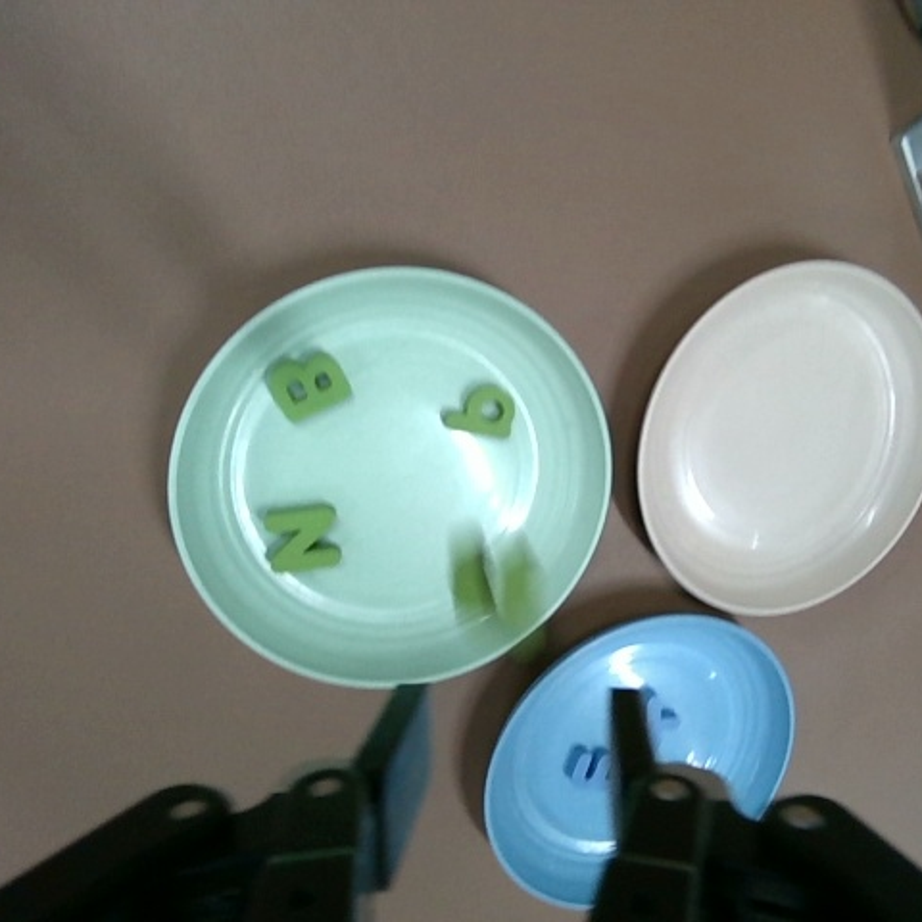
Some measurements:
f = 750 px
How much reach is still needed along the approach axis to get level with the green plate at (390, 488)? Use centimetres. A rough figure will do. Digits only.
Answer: 19
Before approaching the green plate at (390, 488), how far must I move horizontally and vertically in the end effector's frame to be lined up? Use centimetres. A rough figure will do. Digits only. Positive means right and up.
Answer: [-7, 4]
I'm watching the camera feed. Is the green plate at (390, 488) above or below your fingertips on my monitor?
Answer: above
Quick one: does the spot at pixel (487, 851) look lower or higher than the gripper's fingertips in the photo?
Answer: lower
